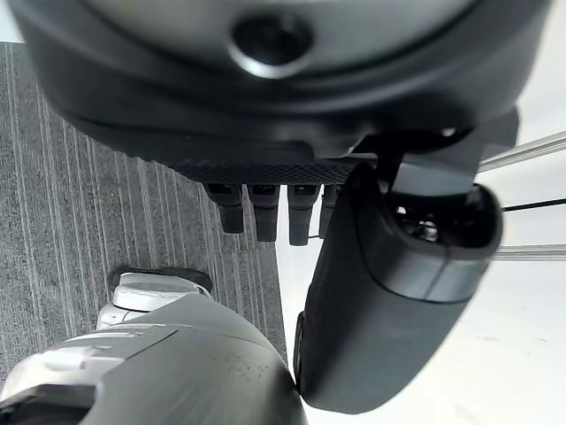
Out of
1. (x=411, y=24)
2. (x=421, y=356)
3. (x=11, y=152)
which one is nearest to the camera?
(x=411, y=24)

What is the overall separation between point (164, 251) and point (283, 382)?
56.2 centimetres

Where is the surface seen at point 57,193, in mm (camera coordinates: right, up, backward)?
(-450, 56, -506)

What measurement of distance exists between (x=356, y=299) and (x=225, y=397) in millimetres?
43

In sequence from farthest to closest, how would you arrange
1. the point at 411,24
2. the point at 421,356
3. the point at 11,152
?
the point at 11,152 > the point at 421,356 > the point at 411,24

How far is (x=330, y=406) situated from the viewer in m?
0.09

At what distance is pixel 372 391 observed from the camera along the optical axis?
7.9 centimetres

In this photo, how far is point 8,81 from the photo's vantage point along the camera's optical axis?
48.0 centimetres

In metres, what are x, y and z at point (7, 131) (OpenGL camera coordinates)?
(-0.522, 0.165, -0.477)

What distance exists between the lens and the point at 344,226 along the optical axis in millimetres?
61

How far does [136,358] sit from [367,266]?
6.0cm

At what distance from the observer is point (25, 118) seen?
0.49 meters

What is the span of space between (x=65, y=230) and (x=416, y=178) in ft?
2.11

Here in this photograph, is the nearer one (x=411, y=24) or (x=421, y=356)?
(x=411, y=24)

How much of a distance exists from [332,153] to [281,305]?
68.5 centimetres

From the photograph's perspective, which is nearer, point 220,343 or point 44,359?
point 44,359

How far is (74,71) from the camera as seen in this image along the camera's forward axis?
0.156 feet

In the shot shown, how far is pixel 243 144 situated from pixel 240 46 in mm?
19

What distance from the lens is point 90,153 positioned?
529 mm

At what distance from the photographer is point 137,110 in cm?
5.4

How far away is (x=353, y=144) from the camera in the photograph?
62mm

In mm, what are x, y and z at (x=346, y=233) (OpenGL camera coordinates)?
(11, -2, -61)

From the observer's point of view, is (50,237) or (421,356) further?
(50,237)
